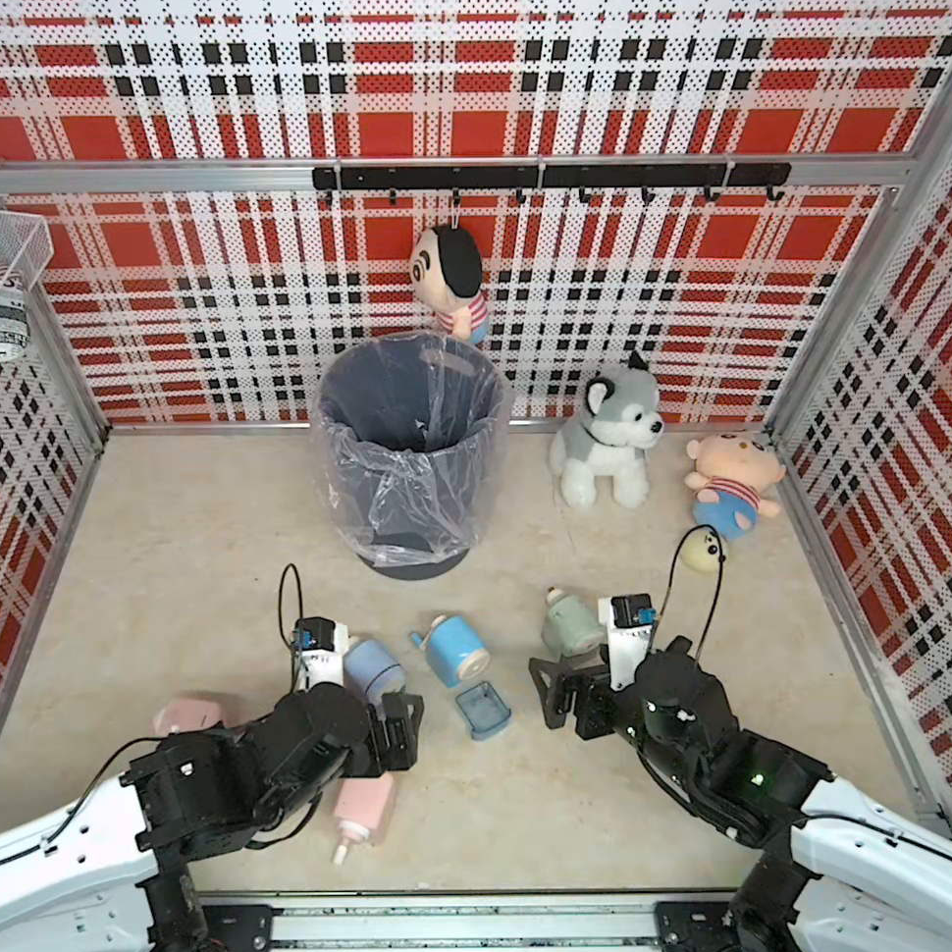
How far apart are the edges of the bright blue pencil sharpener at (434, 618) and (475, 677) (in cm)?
8.9
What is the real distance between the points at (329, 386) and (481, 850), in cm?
57.5
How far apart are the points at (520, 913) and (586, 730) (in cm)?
23.6
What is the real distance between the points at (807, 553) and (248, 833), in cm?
93.5
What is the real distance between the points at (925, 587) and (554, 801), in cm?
56.5
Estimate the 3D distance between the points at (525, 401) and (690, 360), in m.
0.280
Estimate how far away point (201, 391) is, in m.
1.236
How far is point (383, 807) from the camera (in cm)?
77.6
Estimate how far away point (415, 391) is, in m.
0.986
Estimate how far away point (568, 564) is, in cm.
106.6
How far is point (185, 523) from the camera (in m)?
1.111
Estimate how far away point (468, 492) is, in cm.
87.6
